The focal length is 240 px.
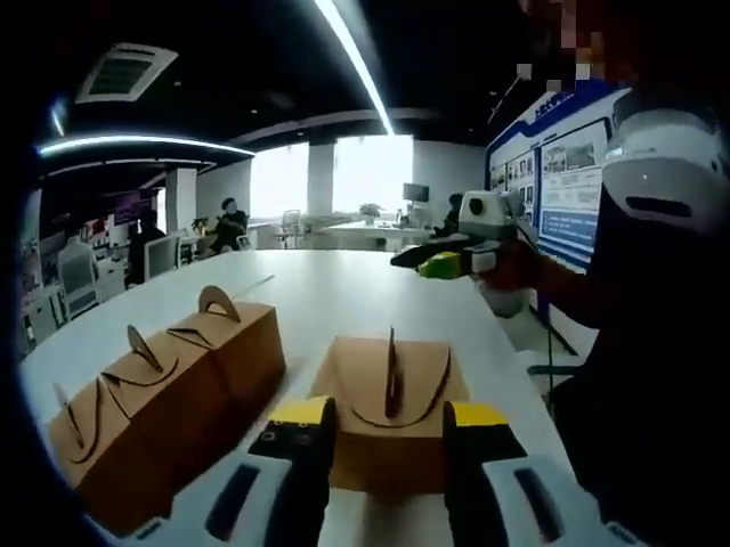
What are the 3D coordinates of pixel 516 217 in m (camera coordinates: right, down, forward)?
(0.177, -0.103, 0.275)

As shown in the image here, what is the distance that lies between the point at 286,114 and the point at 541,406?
14.423 ft

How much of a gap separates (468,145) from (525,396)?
4611 mm

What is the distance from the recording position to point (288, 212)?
13.327 ft

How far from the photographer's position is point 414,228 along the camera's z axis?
268.2cm

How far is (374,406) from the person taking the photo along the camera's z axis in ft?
0.385

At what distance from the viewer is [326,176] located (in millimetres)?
4060

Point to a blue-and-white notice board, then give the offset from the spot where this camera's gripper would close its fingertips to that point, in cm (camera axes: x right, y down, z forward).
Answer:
[565,171], offset (143.1, -101.6, 117.6)

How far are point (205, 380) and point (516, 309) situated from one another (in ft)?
4.504

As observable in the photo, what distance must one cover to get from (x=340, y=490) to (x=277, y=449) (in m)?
0.113

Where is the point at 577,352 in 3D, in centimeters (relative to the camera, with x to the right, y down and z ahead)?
(138.2, 41.6, 126.1)

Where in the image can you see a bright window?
(371, 171)

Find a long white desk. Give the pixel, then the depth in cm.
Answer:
[342, 291], 54.1 cm

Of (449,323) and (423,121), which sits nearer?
(449,323)

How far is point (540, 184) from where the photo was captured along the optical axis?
69.42 inches

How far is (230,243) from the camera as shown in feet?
9.212

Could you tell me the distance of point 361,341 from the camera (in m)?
0.167

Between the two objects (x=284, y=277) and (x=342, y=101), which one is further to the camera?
(x=342, y=101)

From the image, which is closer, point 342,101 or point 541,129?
point 541,129

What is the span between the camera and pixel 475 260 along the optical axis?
0.247 meters
